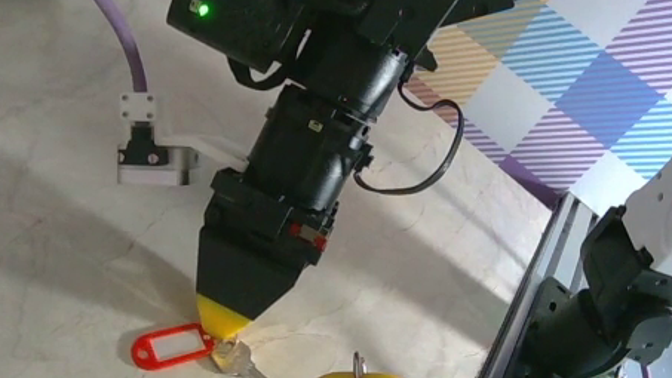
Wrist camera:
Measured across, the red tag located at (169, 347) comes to 2.1 cm.
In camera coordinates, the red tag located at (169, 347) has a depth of 33.2 cm.
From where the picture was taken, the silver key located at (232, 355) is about 34.7 cm away.
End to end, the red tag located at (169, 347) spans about 4.5 cm.
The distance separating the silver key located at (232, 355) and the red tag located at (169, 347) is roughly 3.7 cm.
